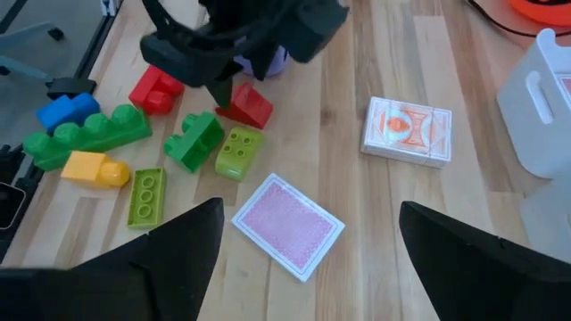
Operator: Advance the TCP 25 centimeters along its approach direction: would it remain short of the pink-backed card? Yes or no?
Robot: no
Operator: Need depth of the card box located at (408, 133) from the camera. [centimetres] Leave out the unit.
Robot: 32
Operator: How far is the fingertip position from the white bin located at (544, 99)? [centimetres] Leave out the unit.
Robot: 31
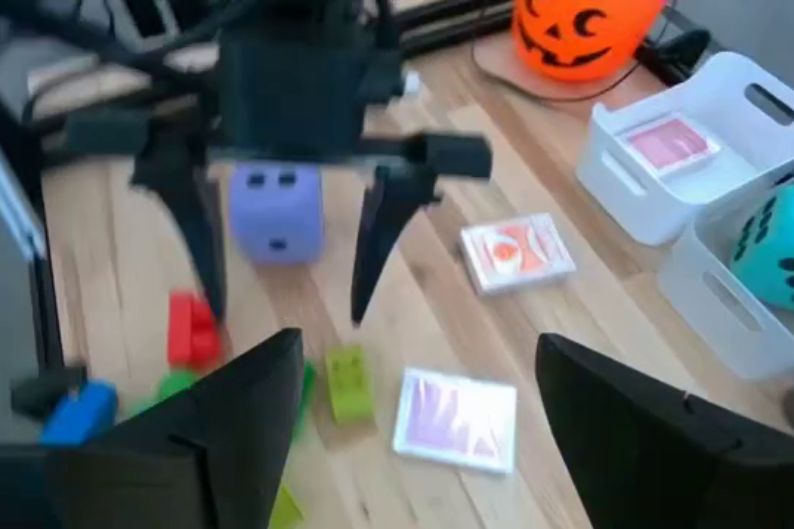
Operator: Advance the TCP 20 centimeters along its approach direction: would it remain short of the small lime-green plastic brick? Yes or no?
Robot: yes
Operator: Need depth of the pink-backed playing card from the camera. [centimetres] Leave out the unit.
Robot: 38
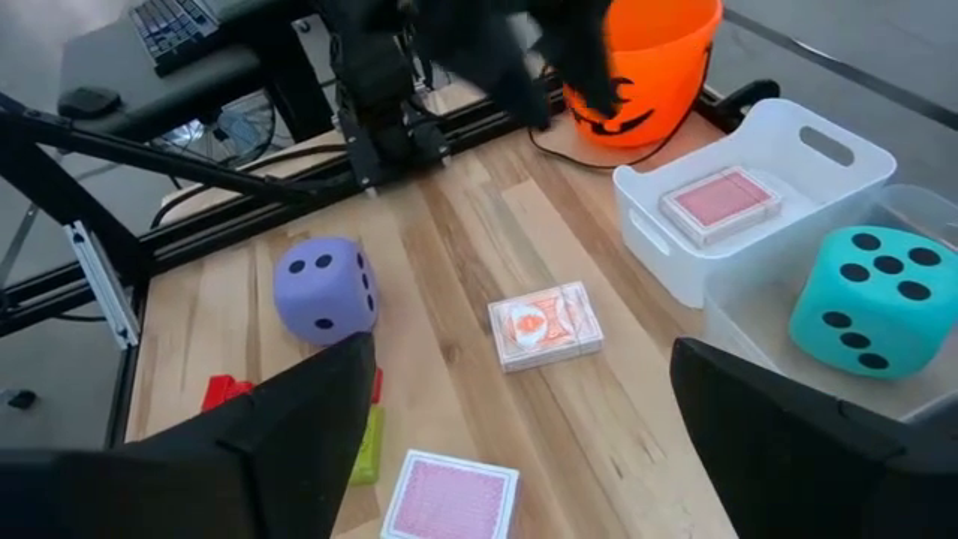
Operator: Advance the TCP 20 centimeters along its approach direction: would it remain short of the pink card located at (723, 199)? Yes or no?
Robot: yes
